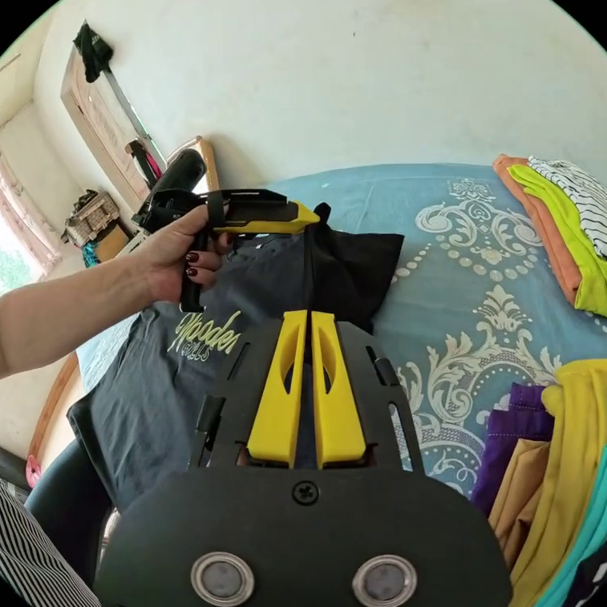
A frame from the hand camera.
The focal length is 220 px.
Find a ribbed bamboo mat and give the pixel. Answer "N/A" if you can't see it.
N/A
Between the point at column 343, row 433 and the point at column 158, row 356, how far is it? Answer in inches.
16.7
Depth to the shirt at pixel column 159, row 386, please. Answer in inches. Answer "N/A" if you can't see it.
12.3
